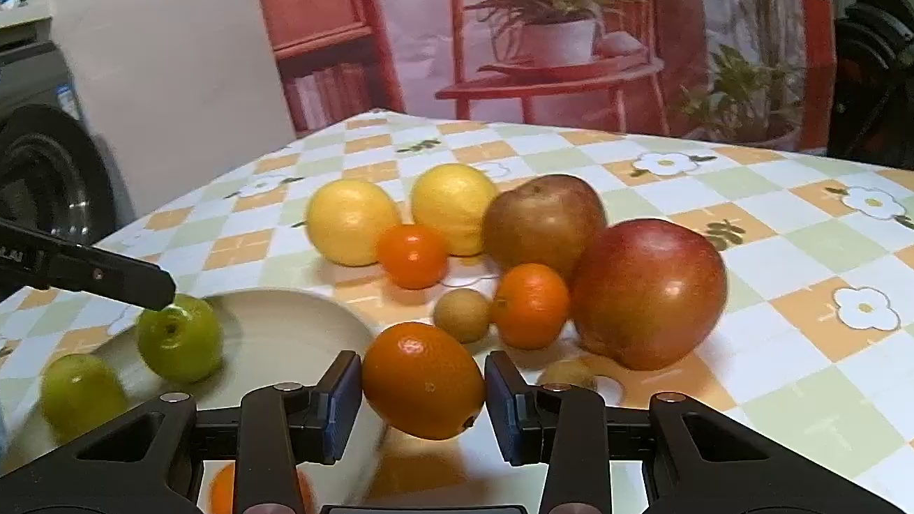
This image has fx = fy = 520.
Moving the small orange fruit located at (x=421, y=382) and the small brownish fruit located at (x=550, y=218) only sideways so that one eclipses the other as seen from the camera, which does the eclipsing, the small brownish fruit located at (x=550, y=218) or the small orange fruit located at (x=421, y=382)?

The small orange fruit

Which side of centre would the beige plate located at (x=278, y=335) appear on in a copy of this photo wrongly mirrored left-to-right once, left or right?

Right

